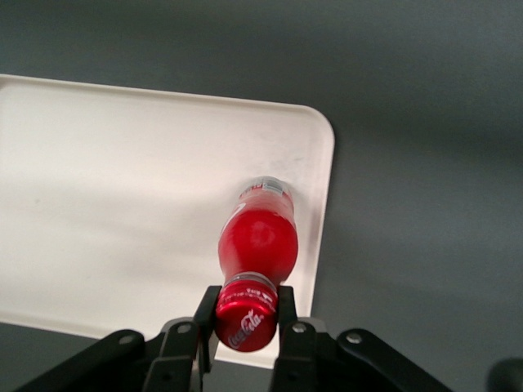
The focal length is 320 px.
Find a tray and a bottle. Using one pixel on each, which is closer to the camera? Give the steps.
Tray: pixel (122, 180), depth ≈ 32.1 cm
Bottle: pixel (258, 238), depth ≈ 17.2 cm
Compare the depths: 17.2 < 32.1
Closer to the camera: bottle
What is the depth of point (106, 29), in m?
0.31
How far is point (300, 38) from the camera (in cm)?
30.0
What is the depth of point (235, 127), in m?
0.31
